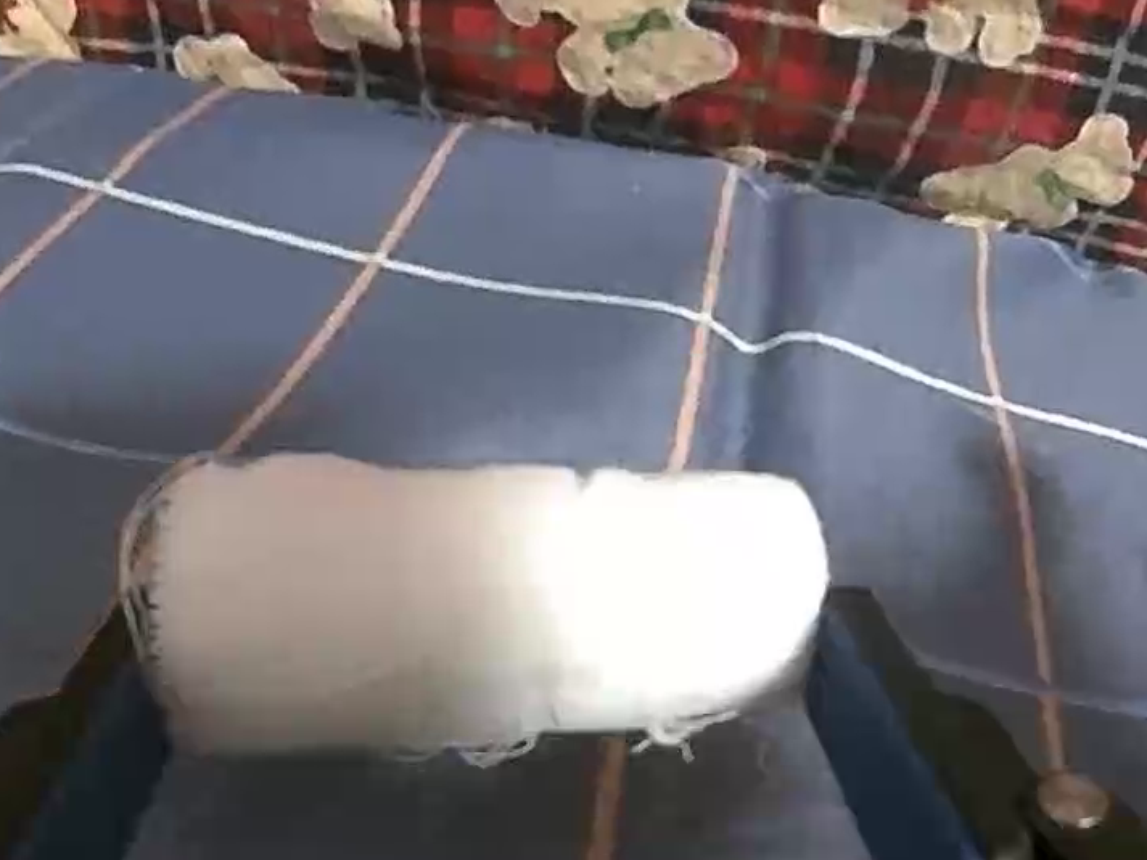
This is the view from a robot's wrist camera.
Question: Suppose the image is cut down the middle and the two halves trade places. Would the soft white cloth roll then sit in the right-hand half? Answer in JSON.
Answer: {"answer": "yes"}

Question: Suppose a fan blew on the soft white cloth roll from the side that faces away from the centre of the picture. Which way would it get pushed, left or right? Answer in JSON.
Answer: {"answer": "right"}

